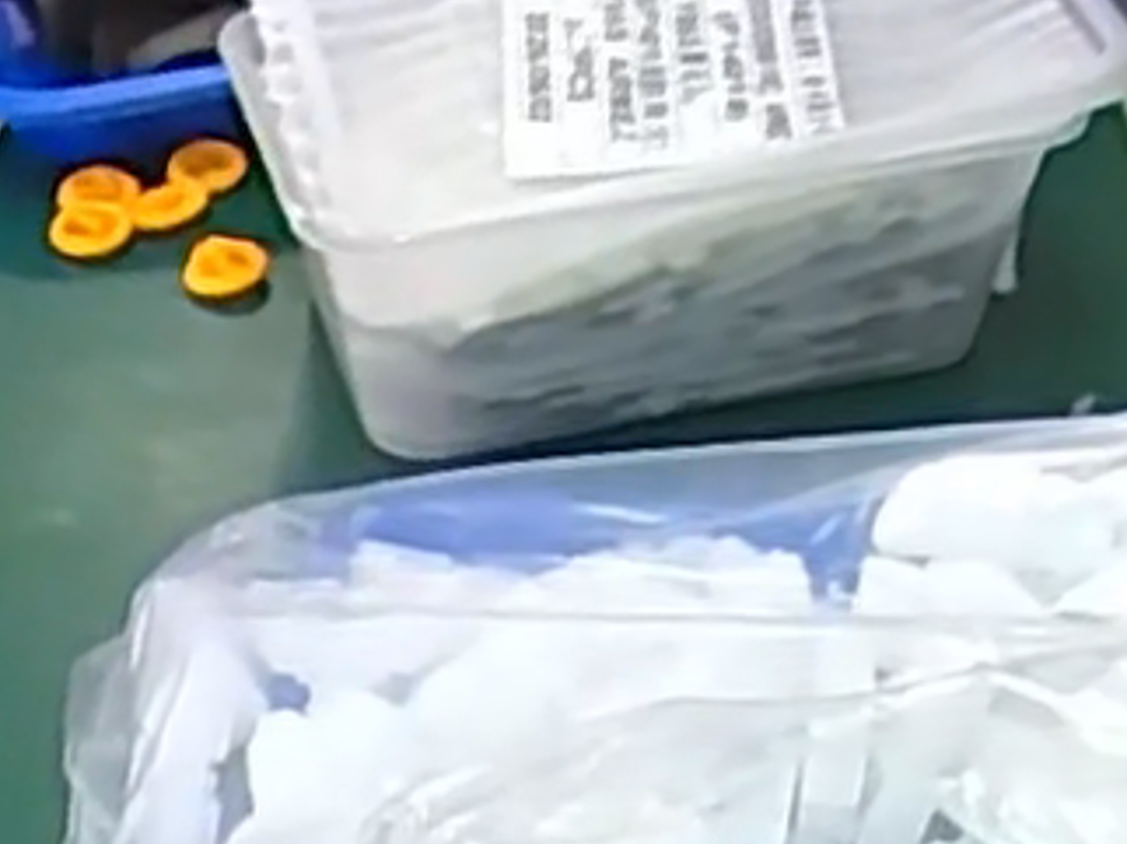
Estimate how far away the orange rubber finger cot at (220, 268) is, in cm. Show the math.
Edge pixels: (182, 267), (270, 267)
Physical size: about 2.1 cm
Size in the image = 270 - 182 = 88 px
Focal length: about 2270 px
Depth = focal length * physical size / size in the image = 2270 * 2.1 / 88 = 54.2 cm
